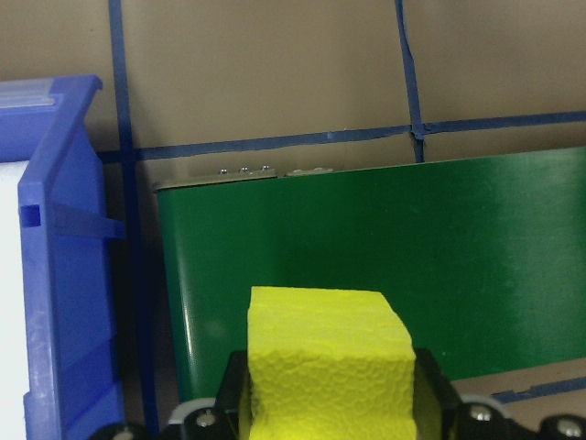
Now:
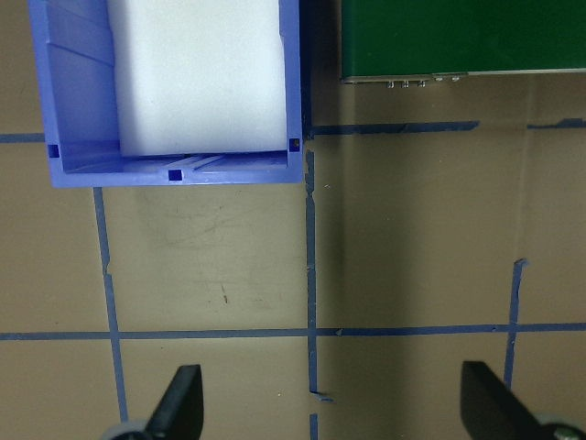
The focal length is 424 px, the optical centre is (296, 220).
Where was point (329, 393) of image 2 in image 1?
out of view
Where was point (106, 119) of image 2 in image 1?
out of view
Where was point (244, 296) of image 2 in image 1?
out of view
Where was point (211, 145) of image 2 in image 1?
out of view
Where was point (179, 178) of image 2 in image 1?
out of view
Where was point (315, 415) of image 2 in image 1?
out of view
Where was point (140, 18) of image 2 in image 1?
out of view
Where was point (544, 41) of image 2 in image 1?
[444, 348]
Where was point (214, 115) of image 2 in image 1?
out of view
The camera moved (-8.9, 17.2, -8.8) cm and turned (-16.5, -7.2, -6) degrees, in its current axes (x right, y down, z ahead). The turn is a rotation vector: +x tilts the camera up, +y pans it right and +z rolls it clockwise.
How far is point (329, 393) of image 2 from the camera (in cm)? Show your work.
Same point in image 1: out of view, so can't triangulate
Estimated depth: about 52.9 cm
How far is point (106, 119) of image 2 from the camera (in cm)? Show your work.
Same point in image 1: out of view, so can't triangulate
Estimated depth: about 40.6 cm
